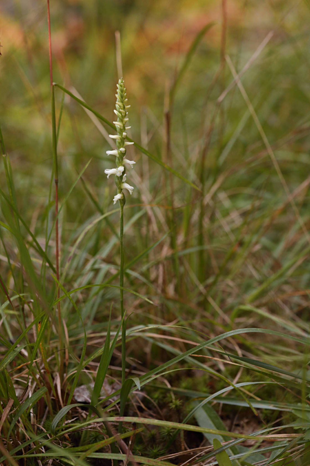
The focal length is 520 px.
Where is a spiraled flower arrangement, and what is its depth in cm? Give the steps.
Pixel: (121, 194)
Edges: (121, 80), (123, 383)
Size in pixels = √((123 − 121)² + (383 − 80)²) = 303 px
Physical size ≈ 21.1 cm
Depth = focal length × physical size / size in pixels = 520 × 21.1 / 303 = 36.2 cm
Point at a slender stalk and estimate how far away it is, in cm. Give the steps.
Pixel: (122, 291)
Edges: (121, 200), (122, 385)
Size in pixels = √((122 − 121)² + (385 − 200)²) = 185 px
Physical size ≈ 13.3 cm
Depth = focal length × physical size / size in pixels = 520 × 13.3 / 185 = 37.4 cm
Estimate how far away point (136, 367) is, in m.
0.520
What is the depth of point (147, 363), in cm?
52.5
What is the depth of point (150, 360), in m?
0.523
